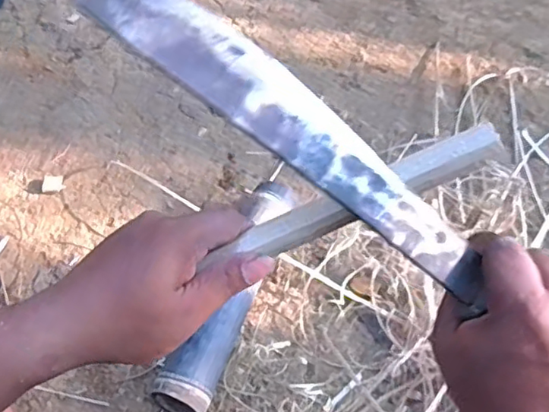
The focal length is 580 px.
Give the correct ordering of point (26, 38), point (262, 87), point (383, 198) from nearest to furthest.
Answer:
point (262, 87)
point (383, 198)
point (26, 38)

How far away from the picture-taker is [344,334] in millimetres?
1070

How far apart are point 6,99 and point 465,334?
130.9 cm

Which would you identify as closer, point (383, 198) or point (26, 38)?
point (383, 198)

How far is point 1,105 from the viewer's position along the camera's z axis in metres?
1.336

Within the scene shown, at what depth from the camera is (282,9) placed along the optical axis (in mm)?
1751

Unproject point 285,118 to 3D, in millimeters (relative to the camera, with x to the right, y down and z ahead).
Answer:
(4, -43, 295)

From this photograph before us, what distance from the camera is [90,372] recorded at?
94.1cm

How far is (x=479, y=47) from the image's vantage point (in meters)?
1.692

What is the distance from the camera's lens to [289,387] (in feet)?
3.185

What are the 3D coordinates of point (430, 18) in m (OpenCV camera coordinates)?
(0.431, -0.531, 1.782)

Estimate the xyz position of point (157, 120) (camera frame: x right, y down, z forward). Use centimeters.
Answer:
(-28.1, -20.1, 135.5)

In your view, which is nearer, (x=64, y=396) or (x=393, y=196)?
(x=393, y=196)

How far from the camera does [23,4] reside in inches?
61.87

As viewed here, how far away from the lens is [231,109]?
0.282 m

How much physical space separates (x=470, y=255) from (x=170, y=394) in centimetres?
64.3

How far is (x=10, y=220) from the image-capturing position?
3.706 ft

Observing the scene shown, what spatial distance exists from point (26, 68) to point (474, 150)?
138.7 centimetres

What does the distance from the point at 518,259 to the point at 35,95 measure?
1306mm

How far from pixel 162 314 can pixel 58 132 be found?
3.620 feet

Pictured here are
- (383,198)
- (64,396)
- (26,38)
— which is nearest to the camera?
(383,198)

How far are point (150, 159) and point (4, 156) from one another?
330 mm
